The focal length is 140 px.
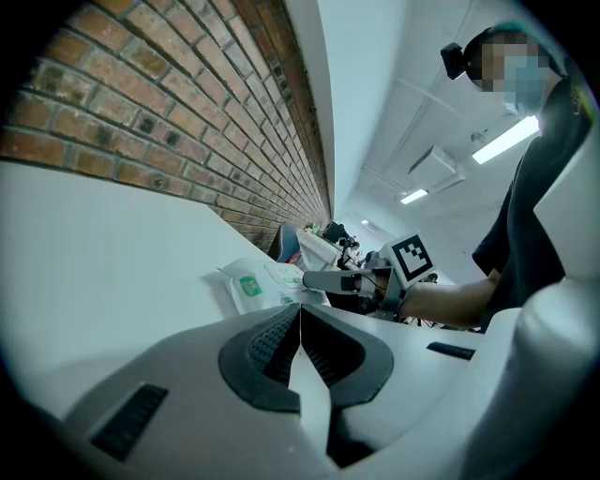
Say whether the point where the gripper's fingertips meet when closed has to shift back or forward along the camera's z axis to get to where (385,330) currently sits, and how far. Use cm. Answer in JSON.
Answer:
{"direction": "back", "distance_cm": 4.8}

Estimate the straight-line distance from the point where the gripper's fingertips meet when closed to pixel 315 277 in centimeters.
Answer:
8.9

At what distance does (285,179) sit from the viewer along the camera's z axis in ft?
2.93

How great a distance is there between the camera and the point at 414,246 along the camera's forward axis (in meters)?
0.17

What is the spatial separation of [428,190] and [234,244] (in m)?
3.79

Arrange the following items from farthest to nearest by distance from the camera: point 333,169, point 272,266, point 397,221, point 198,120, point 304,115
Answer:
point 397,221, point 333,169, point 304,115, point 198,120, point 272,266

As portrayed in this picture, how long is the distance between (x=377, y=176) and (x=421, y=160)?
1.80 metres

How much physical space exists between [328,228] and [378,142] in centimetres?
229.9

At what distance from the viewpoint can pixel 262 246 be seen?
46.82 inches

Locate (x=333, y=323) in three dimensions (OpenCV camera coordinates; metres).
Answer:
(0.019, 0.050, 0.073)

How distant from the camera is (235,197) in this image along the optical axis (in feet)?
1.97

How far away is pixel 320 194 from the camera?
189.4 centimetres

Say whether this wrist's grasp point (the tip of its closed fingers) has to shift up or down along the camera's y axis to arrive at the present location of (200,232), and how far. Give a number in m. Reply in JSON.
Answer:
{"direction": "up", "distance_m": 0.065}

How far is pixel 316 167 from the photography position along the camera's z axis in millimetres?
1220

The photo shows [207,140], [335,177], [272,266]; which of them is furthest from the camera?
[335,177]

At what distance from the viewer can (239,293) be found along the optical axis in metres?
0.16

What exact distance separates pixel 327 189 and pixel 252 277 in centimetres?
211.5

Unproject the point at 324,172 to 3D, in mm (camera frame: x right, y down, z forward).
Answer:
(264, -723, 1486)

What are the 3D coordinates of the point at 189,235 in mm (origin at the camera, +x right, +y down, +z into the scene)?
(-236, -2, 255)

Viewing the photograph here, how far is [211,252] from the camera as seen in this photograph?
0.856ft

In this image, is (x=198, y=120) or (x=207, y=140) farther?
(x=207, y=140)

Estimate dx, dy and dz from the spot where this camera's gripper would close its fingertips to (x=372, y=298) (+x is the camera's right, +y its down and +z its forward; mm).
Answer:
(94, 35, 71)

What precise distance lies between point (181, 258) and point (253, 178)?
543mm

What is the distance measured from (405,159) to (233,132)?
3.57m

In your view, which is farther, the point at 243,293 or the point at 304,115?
the point at 304,115

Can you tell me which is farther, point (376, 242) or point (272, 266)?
point (376, 242)

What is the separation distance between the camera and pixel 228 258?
28.4 centimetres
